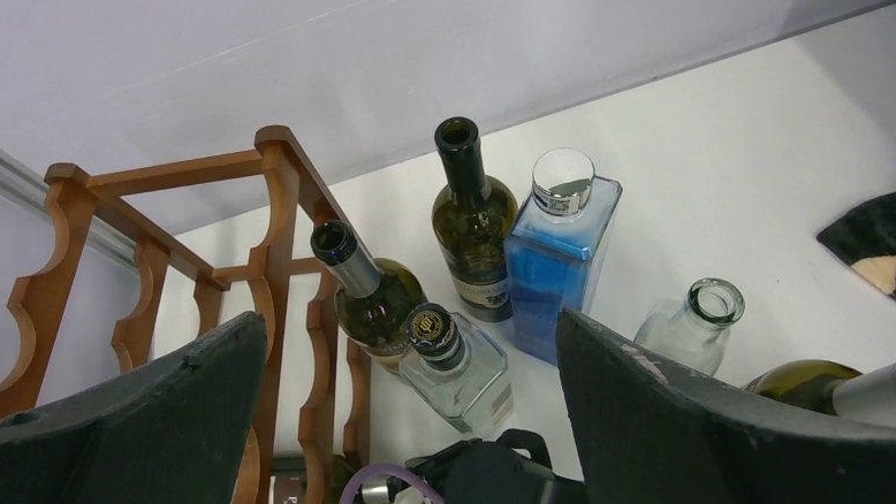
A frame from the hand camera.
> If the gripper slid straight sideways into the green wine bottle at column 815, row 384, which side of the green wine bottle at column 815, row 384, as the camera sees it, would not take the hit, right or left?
right
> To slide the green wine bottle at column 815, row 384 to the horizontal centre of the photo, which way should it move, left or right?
left
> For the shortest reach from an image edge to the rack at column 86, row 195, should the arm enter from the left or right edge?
left
